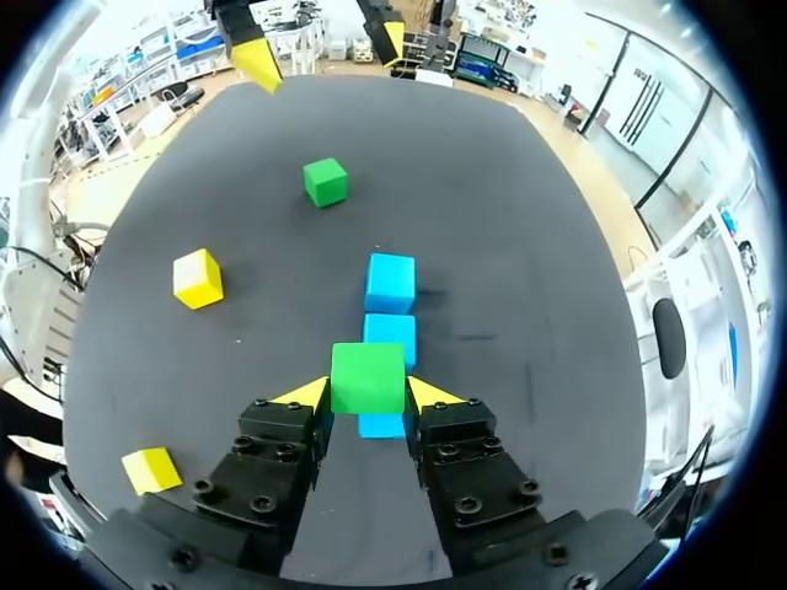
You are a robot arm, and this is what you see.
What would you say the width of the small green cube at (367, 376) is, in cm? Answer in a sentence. The estimated width of the small green cube at (367, 376) is 2.9 cm.
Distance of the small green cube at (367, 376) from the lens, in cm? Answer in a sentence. Measured from the camera, the small green cube at (367, 376) is 9.7 cm away.
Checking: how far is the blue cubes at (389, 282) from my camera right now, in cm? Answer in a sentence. The blue cubes at (389, 282) has a depth from the camera of 16.3 cm.
